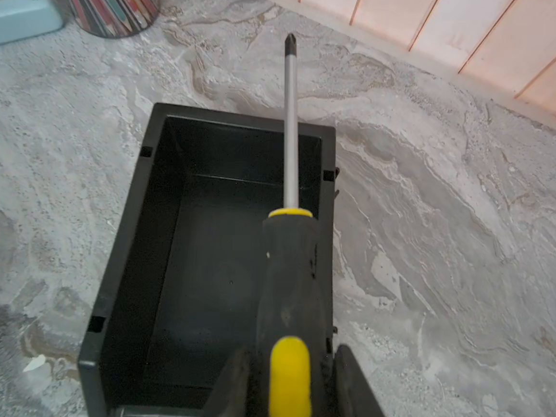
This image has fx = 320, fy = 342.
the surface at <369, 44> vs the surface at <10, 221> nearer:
the surface at <10, 221>
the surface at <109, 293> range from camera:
185 mm
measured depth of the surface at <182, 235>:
268 mm
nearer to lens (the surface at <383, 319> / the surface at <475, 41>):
the surface at <383, 319>
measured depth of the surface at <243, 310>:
252 mm
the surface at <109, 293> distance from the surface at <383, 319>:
191 mm
